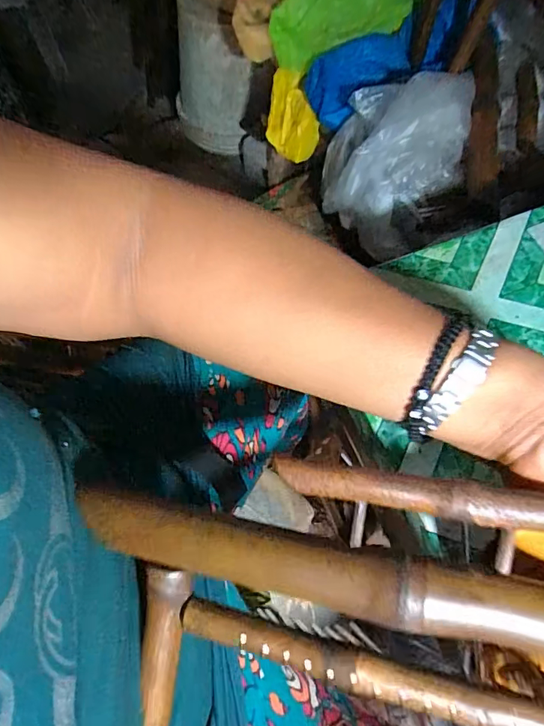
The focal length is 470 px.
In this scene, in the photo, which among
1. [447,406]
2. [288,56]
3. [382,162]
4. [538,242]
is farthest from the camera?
[288,56]

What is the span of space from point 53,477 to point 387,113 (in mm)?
555

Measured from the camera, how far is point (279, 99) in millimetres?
784

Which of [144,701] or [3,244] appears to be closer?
[3,244]

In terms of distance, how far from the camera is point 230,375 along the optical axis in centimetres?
46.7

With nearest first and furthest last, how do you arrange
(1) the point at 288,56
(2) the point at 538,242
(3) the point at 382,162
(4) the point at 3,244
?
(4) the point at 3,244 → (2) the point at 538,242 → (3) the point at 382,162 → (1) the point at 288,56

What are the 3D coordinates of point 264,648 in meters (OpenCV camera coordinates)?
(-0.004, 0.144, 0.225)

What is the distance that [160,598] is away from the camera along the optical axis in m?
0.24

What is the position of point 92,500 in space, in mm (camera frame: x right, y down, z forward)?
(-98, 75, 246)

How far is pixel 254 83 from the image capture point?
1115 mm

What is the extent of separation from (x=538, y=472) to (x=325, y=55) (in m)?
0.68

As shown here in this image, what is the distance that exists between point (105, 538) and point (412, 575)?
155 millimetres

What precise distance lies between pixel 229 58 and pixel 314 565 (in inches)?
46.10

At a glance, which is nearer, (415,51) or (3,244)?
(3,244)

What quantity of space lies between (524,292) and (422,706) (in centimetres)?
31.8

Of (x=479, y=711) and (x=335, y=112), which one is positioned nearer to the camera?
(x=479, y=711)

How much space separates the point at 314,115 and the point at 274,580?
68.3 centimetres

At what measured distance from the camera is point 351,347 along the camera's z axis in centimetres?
22.8

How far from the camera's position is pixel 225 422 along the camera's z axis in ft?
1.49

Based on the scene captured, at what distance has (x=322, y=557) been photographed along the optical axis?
0.711ft

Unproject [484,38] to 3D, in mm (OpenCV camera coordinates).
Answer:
(288, -438, 669)

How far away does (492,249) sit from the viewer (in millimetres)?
415

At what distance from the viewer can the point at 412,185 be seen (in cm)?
59.5
